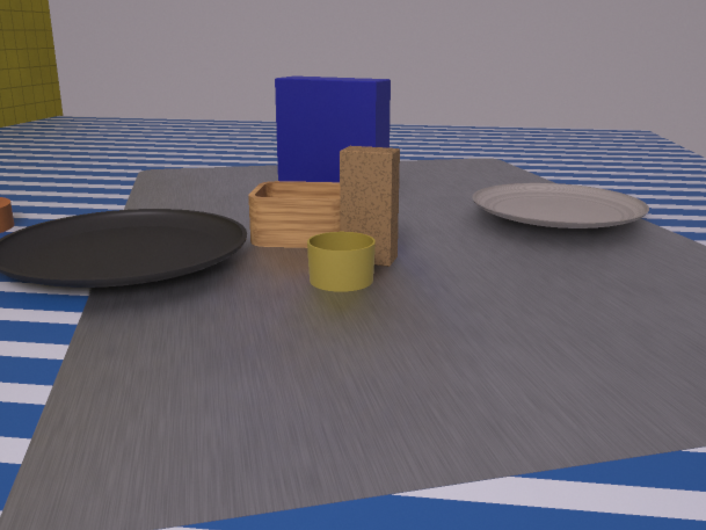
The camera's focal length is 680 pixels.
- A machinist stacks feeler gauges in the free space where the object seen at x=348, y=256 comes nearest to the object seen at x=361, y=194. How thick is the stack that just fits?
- about 1.3 cm
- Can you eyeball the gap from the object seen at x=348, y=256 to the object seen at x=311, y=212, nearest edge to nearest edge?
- about 4.6 cm
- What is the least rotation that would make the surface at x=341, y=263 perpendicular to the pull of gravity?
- about 88 degrees
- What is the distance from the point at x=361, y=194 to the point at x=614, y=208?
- about 27.1 cm
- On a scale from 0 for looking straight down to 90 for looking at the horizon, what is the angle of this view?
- about 71 degrees
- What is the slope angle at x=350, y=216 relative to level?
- about 90 degrees
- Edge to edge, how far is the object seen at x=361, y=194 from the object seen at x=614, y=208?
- about 11.6 cm
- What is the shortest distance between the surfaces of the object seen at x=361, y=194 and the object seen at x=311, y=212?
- about 1.5 cm
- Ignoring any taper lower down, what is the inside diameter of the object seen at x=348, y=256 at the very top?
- about 4.0 cm
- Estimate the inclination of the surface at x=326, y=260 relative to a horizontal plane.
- about 88 degrees
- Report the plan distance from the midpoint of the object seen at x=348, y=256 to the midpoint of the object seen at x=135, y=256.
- about 15.7 cm
